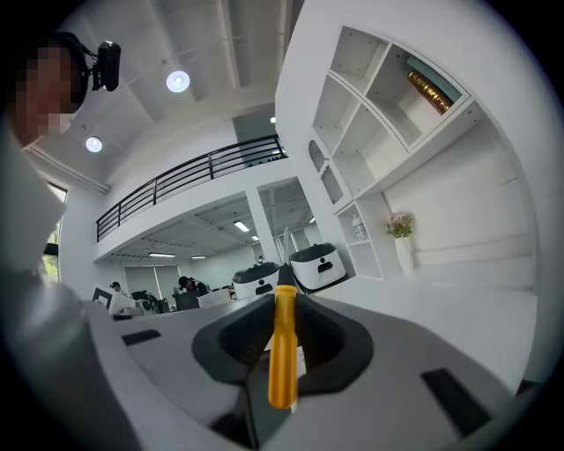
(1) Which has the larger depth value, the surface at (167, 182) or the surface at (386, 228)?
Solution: The surface at (167, 182) sits farther back.
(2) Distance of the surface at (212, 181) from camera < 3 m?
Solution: Yes
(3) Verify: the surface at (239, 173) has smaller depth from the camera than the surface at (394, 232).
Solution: No
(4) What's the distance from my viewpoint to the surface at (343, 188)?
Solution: 0.770 m or so.
